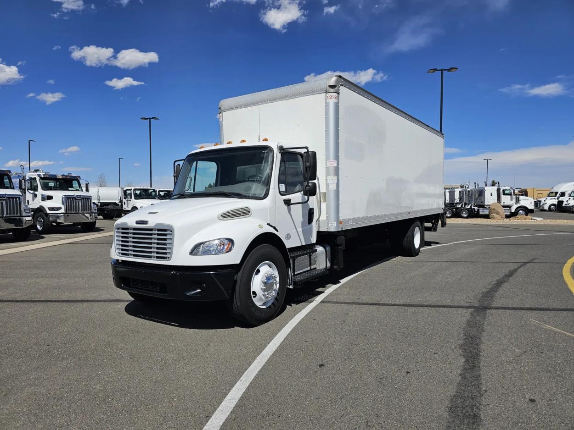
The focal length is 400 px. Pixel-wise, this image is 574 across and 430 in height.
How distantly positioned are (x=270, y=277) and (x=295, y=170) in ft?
5.66

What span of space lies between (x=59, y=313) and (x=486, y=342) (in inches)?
216

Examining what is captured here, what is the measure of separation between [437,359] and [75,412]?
321cm

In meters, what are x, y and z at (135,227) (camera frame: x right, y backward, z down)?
(-1.85, -4.92, 0.15)

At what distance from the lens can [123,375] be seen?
368 cm

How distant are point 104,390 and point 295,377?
162 cm

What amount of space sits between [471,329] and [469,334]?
183 mm

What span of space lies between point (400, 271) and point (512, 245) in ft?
22.0

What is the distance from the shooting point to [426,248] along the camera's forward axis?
12.8m

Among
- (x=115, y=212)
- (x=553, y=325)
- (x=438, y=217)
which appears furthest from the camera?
(x=115, y=212)

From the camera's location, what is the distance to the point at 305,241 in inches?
245

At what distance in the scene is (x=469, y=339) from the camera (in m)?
4.49

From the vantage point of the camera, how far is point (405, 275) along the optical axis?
8.16m

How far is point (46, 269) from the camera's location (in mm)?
9117

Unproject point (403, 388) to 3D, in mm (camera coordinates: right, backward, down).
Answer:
(977, -3377, 1457)

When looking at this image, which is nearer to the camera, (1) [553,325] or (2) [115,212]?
(1) [553,325]

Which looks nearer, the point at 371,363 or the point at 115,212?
the point at 371,363

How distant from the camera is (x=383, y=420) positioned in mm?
2924

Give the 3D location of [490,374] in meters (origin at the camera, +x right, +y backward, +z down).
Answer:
(1.82, -3.62, 1.43)

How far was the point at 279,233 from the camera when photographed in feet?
18.2

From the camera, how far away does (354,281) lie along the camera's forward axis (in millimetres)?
7602

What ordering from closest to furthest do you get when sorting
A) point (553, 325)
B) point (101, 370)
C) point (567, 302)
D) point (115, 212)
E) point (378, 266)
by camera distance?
point (101, 370)
point (553, 325)
point (567, 302)
point (378, 266)
point (115, 212)

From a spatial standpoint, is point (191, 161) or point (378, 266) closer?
point (191, 161)
